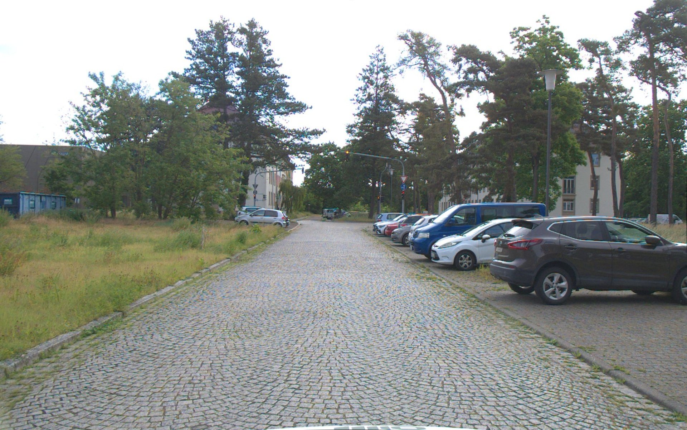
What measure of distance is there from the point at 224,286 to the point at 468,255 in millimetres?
7943

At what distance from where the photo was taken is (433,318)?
8.61 m

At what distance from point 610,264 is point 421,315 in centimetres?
425

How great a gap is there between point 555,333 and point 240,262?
11868mm

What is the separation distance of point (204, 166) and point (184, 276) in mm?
30434

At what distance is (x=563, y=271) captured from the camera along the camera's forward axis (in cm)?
1067

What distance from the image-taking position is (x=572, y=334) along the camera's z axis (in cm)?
795

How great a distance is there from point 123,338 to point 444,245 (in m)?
11.7

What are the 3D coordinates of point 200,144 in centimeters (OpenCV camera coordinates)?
(-1061, -456, 4133)

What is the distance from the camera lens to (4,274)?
12.4 metres

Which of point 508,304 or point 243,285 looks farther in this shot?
point 243,285

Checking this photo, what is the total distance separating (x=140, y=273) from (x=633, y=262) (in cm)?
978

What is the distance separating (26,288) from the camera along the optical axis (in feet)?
34.2

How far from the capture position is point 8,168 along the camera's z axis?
67.0 m

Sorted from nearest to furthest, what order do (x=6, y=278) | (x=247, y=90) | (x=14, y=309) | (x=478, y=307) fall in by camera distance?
(x=14, y=309)
(x=478, y=307)
(x=6, y=278)
(x=247, y=90)

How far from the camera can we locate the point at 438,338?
7.26m

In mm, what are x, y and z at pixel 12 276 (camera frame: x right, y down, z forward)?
(-7083, 1305, 12159)

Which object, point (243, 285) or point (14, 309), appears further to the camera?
point (243, 285)

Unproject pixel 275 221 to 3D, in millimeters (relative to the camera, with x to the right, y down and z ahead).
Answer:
(-5404, 699, 42264)

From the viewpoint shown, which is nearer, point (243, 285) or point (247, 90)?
point (243, 285)

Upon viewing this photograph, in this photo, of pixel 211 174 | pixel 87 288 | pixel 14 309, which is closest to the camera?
pixel 14 309

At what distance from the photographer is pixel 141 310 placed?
9.17m

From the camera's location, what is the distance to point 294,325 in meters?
7.93
